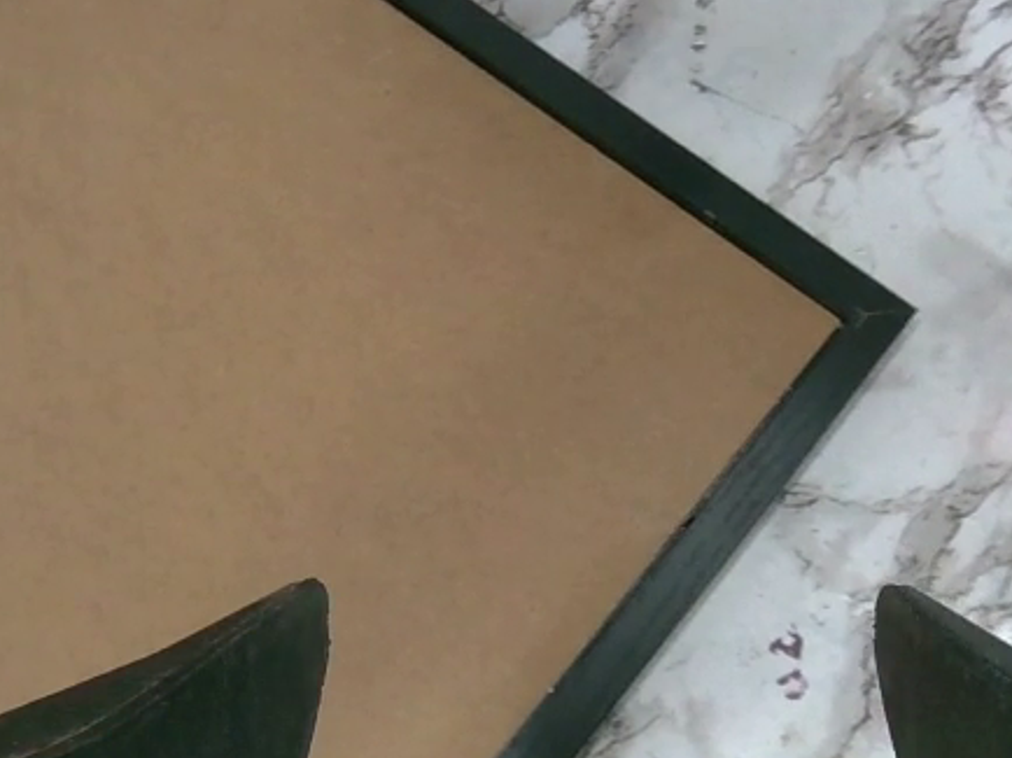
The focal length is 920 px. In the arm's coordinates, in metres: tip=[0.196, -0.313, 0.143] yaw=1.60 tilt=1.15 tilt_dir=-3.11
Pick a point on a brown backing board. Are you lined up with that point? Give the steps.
Brown backing board: pixel (269, 304)
Spot straight below the gripper: (617, 672)
Offset right in the picture ≈ -0.112 m
Offset up in the picture ≈ 0.113 m
Picture right, in the arm's axes = (cos(yaw), sin(yaw)) = (cos(1.60), sin(1.60)) = (-0.029, 1.000)
Picture up, in the arm's axes = (-sin(yaw), cos(yaw)) = (-1.000, -0.029)
Move = offset right × picture right + offset up × picture up = -0.112 × (-0.029, 1.000) + 0.113 × (-1.000, -0.029) = (-0.110, -0.115) m
New position = tip + move = (0.196, -0.313) + (-0.110, -0.115) = (0.086, -0.428) m
Length of the move = √((-0.110)² + (-0.115)²) = 0.159 m
Lined up (within 0.02 m)? 0.159 ≥ 0.02, so no
